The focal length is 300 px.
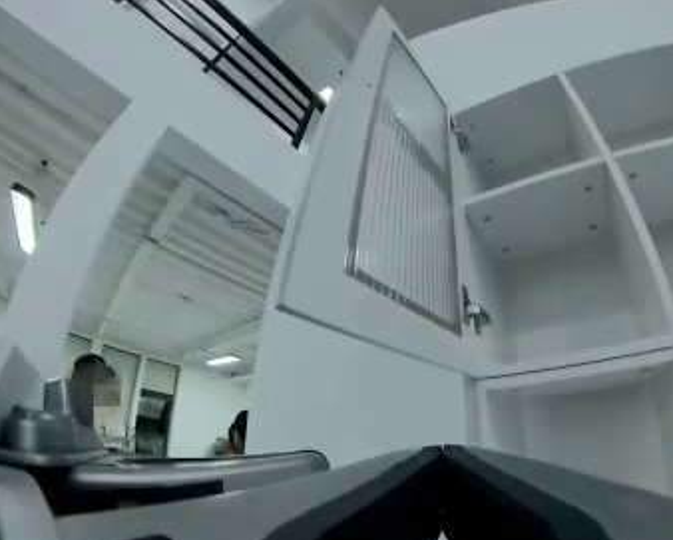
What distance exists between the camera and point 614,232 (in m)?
0.411

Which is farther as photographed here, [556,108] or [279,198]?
[279,198]

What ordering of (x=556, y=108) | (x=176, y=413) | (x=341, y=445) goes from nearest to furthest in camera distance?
1. (x=556, y=108)
2. (x=341, y=445)
3. (x=176, y=413)

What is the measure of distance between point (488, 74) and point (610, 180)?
103.4cm

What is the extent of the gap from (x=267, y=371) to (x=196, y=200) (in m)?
1.449

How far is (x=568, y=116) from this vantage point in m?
0.534

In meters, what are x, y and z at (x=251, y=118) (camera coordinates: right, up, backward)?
(-0.532, 0.887, -1.793)

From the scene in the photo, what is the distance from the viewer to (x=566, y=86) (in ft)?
1.471

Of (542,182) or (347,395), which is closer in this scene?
(542,182)

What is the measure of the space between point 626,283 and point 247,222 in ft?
7.593

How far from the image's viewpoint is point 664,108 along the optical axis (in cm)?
41.2

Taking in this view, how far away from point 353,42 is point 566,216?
372.2 cm

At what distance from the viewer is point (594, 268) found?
1.545ft

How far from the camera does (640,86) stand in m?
0.411

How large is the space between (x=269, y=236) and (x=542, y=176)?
7.129ft

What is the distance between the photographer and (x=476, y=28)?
4.684 ft

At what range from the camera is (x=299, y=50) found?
365.9 centimetres

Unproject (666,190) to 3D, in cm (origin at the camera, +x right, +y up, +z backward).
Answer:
(56.9, 17.4, -32.7)

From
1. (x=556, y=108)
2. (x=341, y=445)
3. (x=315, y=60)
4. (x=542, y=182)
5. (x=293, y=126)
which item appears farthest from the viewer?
(x=315, y=60)

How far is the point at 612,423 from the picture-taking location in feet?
1.094

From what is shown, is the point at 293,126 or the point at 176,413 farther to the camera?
the point at 176,413

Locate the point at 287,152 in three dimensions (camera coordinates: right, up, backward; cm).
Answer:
(-32.6, 73.2, -193.5)

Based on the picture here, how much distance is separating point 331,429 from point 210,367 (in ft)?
20.165
